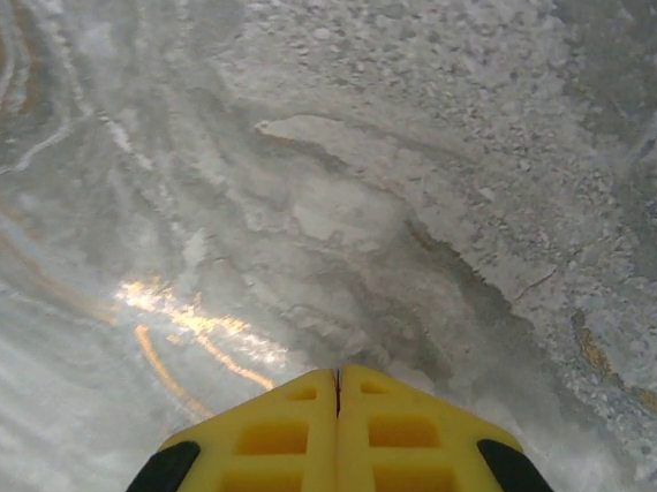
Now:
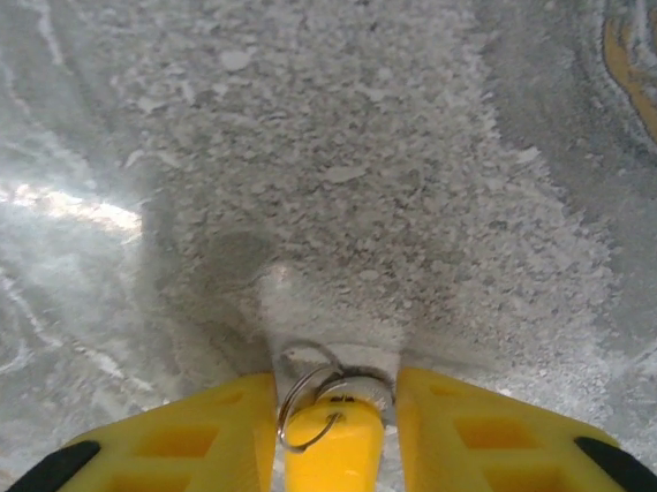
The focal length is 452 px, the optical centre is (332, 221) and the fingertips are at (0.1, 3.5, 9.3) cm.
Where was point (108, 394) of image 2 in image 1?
[119, 173]
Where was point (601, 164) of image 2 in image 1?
out of view
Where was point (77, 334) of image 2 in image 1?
[103, 103]
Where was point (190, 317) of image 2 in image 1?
[183, 83]
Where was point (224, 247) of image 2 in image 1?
[209, 9]
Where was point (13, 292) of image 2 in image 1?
[67, 60]
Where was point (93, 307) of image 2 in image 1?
[116, 73]
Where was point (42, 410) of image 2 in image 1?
[71, 189]
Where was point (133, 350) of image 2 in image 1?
[140, 121]
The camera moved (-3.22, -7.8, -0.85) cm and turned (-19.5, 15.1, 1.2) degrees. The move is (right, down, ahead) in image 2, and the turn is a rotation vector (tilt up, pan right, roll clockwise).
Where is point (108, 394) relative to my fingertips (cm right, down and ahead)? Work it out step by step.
Match in image 1: (119, 173)
Lens distortion: small
Without the rotation = (119, 173) rotated by (19.5, -15.1, -1.2) degrees = (-94, -17)
Shift in y = -17 - 394 = -411 px
Pixels from centre = -17 - 221 = -238 px
Depth = (focal length × move down - pixels from centre × move ahead) / shift = (452 × (-7.8) - (-238) × (-0.85)) / (-411) = (-3525.6 - 202.3) / (-411) = -3727.9 / (-411) = 9.1 cm
Right of the camera = (x - centre x) × depth / focal length = (108 - 332) × 9.1 / 452 = -4.5 cm
Down from the camera = (y - centre y) × depth / focal length = (394 - 221) × 9.1 / 452 = 3.5 cm
From the fingertips = (right, down, depth) - fingertips = (-4.5, 3.5, 9.1) - (0.1, 3.5, 9.3) = (-4.6, 0.0, -0.2) cm
Between the fingers? maybe
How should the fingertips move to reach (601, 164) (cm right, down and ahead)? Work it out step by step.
Match in image 1: out of view, so can't triangulate
Depth by eye ≈ 7.4 cm
Right of the camera = (x - centre x) × depth / focal length = (601 - 332) × 7.4 / 452 = 4.4 cm
Down from the camera = (y - centre y) × depth / focal length = (164 - 221) × 7.4 / 452 = -0.9 cm
From the fingertips = (right, down, depth) - fingertips = (4.4, -0.9, 7.4) - (0.1, 3.5, 9.3) = (4.3, -4.4, -1.9) cm
Between the fingers? no
